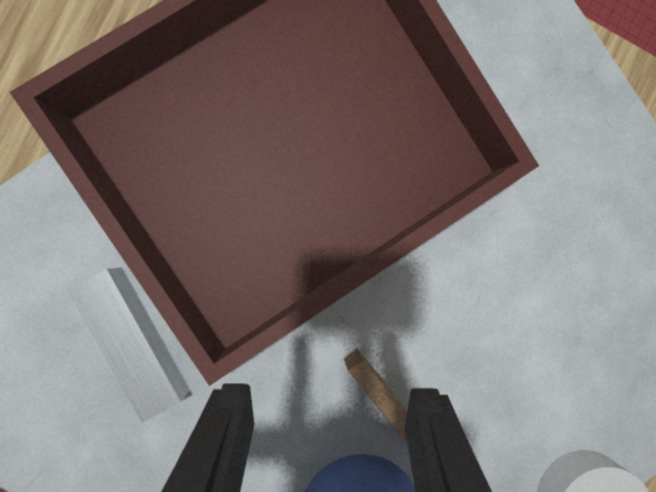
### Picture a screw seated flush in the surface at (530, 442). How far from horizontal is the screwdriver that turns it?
90°.

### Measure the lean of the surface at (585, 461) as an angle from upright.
0°.

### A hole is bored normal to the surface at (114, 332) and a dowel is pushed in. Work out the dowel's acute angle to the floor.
90°.

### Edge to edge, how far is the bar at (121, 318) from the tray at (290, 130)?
0.017 m.

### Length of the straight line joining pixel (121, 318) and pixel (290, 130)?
0.137 m.

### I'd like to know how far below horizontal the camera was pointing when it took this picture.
86°.

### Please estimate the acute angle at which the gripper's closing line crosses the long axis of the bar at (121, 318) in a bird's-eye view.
61°.

